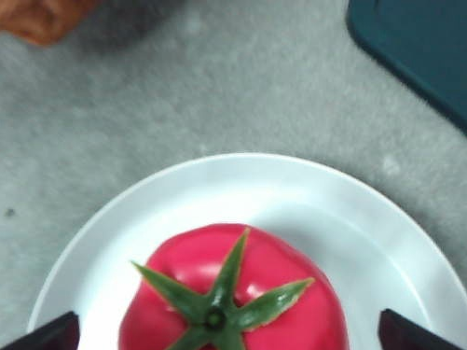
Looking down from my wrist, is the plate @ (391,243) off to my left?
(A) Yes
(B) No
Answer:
(B) No
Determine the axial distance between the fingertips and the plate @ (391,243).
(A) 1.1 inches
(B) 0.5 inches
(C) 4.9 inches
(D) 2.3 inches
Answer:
(D) 2.3 inches
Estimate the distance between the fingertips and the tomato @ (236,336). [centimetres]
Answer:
0.4 centimetres
